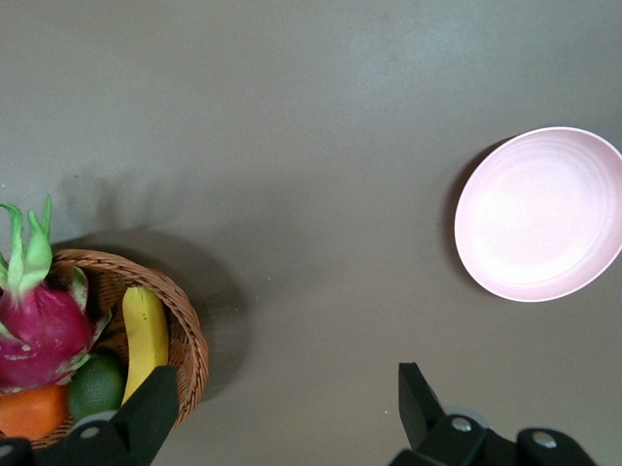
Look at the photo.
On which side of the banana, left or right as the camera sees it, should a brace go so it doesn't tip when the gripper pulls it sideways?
right

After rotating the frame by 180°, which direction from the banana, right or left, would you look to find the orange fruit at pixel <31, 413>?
right

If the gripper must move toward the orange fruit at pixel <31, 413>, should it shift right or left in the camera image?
left

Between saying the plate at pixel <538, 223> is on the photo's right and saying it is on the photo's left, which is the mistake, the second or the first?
the second

